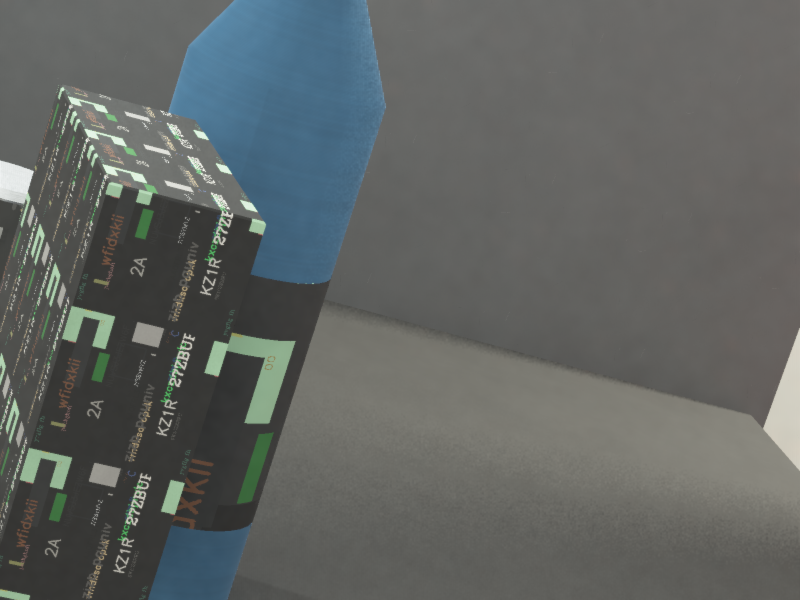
Q: Where along the depth axis is the point at <242, 422>, counting from the camera? (in inches) A rough figure will do.
A: 46
Q: Could you tell me how far apart the point at <252, 170> and the point at <163, 519> really are? (in inches) A rough figure will do.
A: 8
Q: Next, the distance between the point at <224, 255> and the point at <242, 422>. (in inches) A rough figure will do.
A: 8
Q: Can you tell if the point at <403, 311> is closer to the camera than the point at <163, 519>?
A: no
Q: Measure how far the point at <126, 477> and the point at <323, 106> are from each other. (in inches) A rough figure will do.
A: 8
